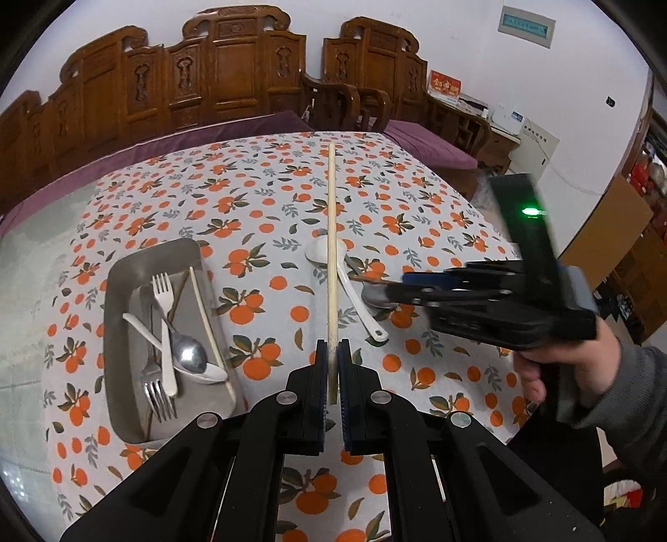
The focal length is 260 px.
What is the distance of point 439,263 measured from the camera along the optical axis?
36.9cm

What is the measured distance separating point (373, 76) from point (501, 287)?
4.921 feet

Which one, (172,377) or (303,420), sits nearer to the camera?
(303,420)

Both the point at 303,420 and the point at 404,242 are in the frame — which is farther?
the point at 404,242

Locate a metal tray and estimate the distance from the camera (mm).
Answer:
[125, 346], 205 mm

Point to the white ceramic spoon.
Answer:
[354, 292]

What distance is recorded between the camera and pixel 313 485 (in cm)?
17.2

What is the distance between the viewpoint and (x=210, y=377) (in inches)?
8.44

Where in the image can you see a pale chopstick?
(331,250)

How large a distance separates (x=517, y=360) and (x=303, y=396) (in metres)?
0.176

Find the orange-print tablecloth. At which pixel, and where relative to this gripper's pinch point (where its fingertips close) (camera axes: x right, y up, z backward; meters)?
(258, 200), offset (-0.124, 0.173, -0.270)

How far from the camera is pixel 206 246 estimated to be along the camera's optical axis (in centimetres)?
32.2

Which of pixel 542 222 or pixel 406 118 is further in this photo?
pixel 406 118

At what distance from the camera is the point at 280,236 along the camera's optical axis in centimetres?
35.3

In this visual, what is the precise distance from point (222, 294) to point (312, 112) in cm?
102.3

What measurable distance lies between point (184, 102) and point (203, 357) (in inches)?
48.26

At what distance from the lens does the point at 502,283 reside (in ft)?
0.565

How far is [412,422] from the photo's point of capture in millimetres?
66

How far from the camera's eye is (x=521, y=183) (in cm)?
10.4

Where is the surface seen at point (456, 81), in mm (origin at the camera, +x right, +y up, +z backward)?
(857, 1397, -1205)

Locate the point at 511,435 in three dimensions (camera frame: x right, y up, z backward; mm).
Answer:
(214, -182, -211)
